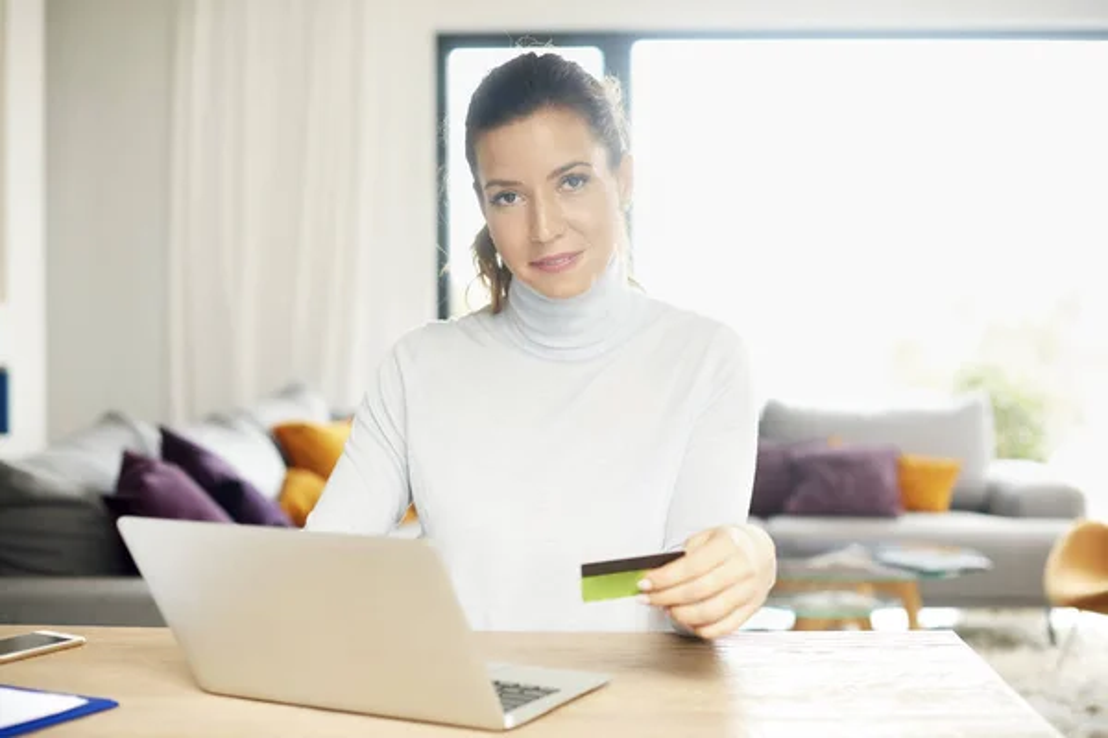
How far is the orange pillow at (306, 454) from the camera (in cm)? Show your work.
Opposite edges: (271, 434), (349, 434)
True size ≈ 27.1 cm
Size in pixels = 349 − 271 = 78 px
Focal length ≈ 1300 px
Distance from the camera = focal length × true size / size in pixels = 1300 × 27.1 / 78 = 451.7 cm
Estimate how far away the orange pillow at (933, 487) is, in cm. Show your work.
Opposite edges: (897, 471), (960, 471)
True size ≈ 25.2 cm
Size in pixels = 960 − 897 = 63 px
Distance from the camera = focal length × true size / size in pixels = 1300 × 25.2 / 63 = 520.0 cm
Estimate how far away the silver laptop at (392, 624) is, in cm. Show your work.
Opposite edges: (163, 618), (605, 677)
True size ≈ 35.2 cm
Size in pixels = √((605 − 163)² + (677 − 618)²) = 446 px
Distance from the camera = focal length × true size / size in pixels = 1300 × 35.2 / 446 = 102.6 cm
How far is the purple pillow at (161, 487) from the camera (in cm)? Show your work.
Opposite edges: (106, 505), (225, 511)
True size ≈ 25.1 cm
Size in pixels = √((225 − 106)² + (511 − 505)²) = 119 px
Distance from the camera = focal length × true size / size in pixels = 1300 × 25.1 / 119 = 274.2 cm
